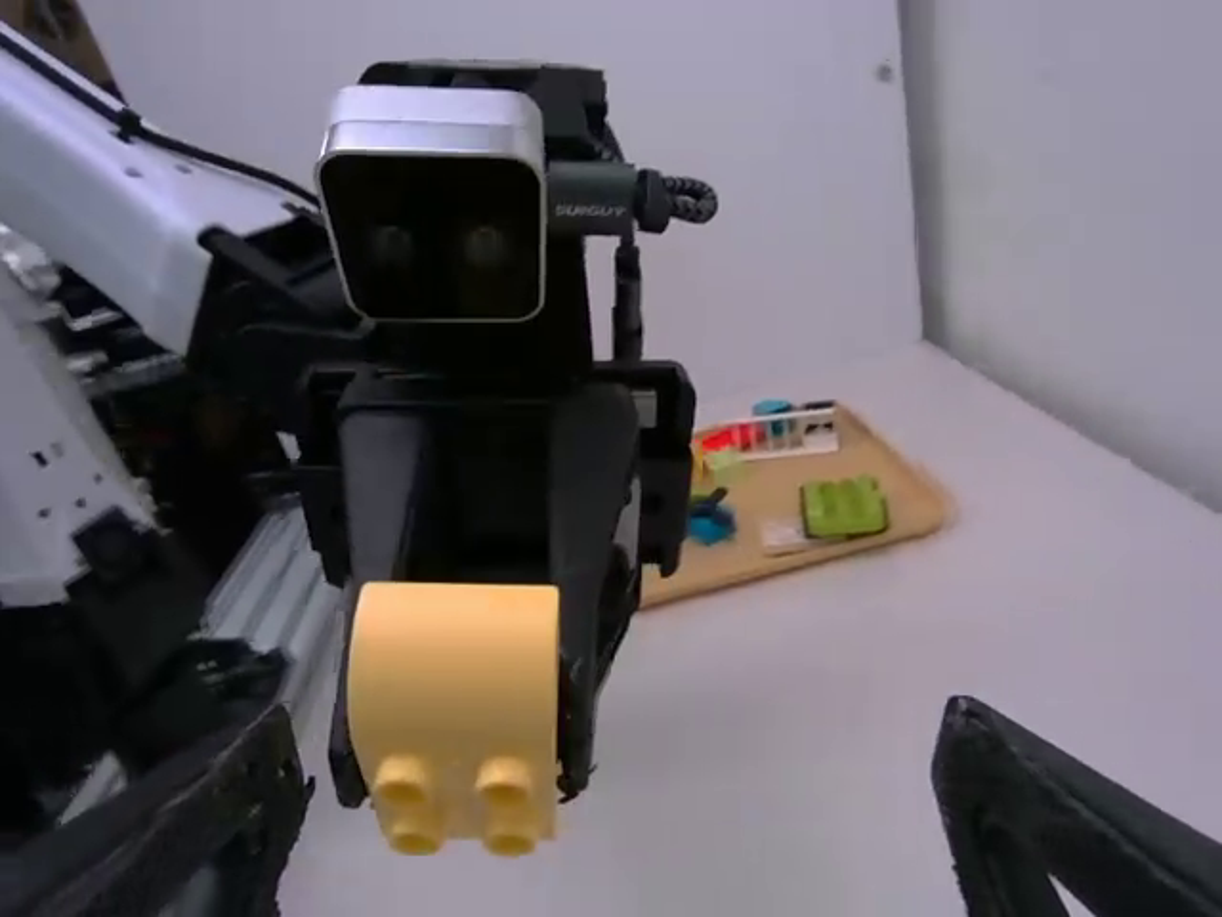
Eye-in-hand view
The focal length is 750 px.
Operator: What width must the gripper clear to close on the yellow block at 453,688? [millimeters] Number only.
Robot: 32
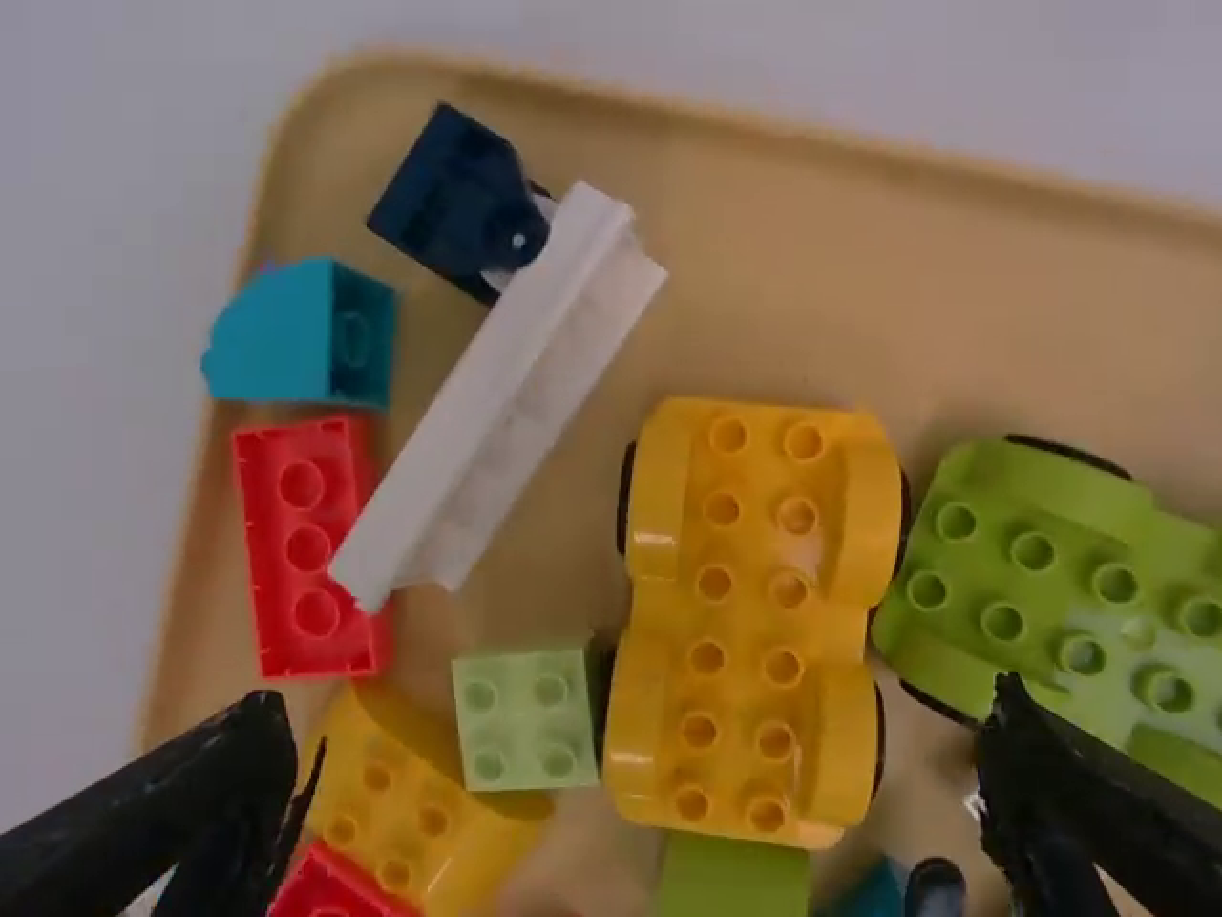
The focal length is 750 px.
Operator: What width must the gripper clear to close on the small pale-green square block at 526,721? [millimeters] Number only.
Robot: 32
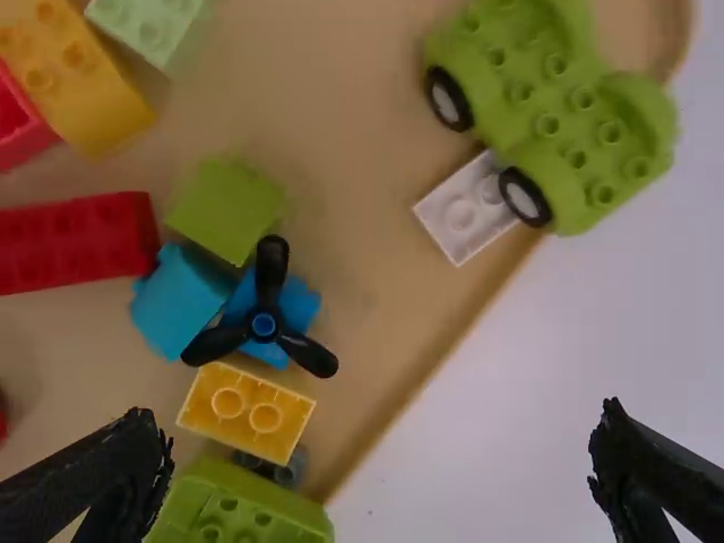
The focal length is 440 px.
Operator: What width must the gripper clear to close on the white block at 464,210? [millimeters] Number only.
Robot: 35
